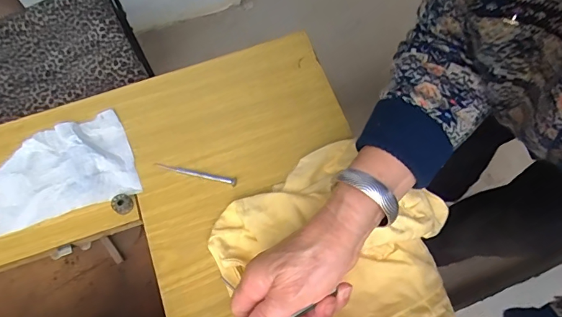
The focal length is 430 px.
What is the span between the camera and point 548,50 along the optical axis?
285 millimetres

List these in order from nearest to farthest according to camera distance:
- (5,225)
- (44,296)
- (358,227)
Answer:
(358,227) → (5,225) → (44,296)

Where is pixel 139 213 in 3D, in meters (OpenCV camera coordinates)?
(-0.157, 0.061, 0.473)

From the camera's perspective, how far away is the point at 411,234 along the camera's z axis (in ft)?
1.399

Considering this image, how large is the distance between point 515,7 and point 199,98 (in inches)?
14.02

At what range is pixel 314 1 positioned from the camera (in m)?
1.597

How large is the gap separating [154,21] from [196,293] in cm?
112.4

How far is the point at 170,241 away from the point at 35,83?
2.131 ft

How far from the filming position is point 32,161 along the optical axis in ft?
1.615

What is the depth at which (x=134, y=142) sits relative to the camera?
0.502 metres

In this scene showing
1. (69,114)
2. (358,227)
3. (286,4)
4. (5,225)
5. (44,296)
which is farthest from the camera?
(286,4)

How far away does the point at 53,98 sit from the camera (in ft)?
2.879

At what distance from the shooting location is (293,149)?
489mm

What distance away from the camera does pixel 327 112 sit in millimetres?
507

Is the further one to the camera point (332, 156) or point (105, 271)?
point (105, 271)

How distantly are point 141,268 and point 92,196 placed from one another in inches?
7.83

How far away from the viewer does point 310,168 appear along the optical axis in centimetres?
46.6

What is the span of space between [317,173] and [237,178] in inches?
3.59

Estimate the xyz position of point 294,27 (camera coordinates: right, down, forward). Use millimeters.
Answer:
(52, -484, 1578)

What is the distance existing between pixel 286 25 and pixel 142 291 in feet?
3.876

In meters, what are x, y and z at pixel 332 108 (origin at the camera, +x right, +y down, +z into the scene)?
(0.061, -0.059, 0.507)

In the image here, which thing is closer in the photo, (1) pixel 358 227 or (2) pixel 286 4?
(1) pixel 358 227
